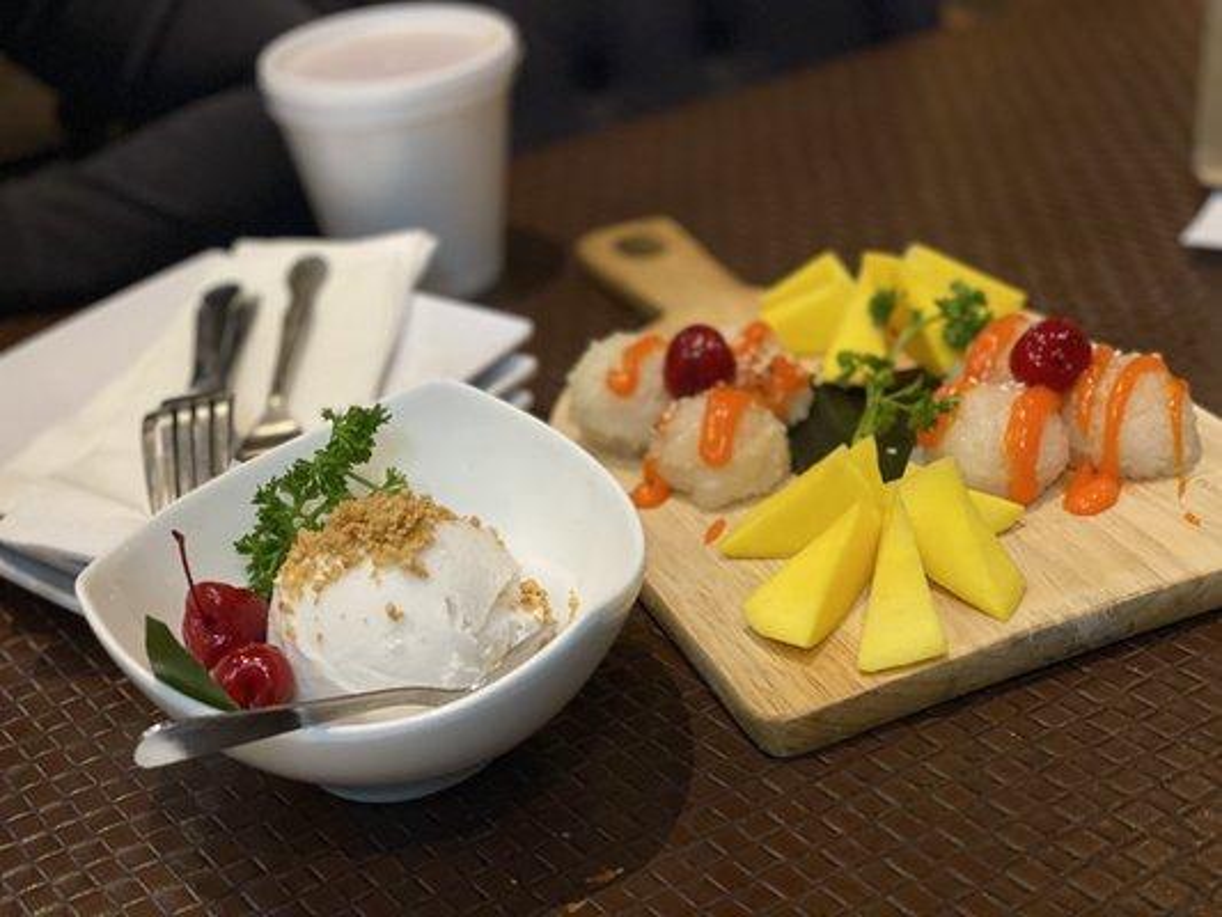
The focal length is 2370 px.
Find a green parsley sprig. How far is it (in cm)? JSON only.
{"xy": [312, 494], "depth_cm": 64.1}
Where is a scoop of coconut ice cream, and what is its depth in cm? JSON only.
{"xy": [400, 599], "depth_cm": 61.1}
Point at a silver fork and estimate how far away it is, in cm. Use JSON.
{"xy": [202, 406], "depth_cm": 76.9}
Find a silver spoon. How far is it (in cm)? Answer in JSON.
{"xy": [306, 711], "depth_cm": 58.3}
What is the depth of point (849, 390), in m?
0.779
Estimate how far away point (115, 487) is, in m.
0.748
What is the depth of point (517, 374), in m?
0.809
